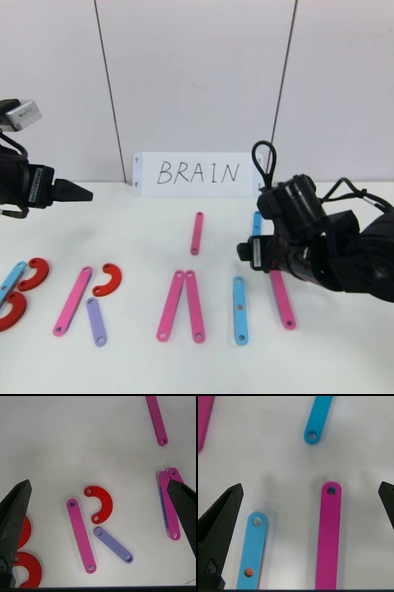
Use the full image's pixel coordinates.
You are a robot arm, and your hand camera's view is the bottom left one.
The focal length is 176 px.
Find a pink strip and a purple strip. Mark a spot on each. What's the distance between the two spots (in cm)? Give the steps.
Pink strip: pixel (81, 535), depth ~ 30.2 cm
Purple strip: pixel (114, 545), depth ~ 31.2 cm
Offset in the image plane ~ 6.2 cm
Depth offset = 31.2 - 30.2 = 1.0 cm
Total distance = sqrt(offset in the image plane**2 + depth offset**2) = sqrt(6.2**2 + 1.0**2) = 6.3 cm
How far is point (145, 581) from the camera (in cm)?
31.6
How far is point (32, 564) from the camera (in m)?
0.292
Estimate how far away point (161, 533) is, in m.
0.329
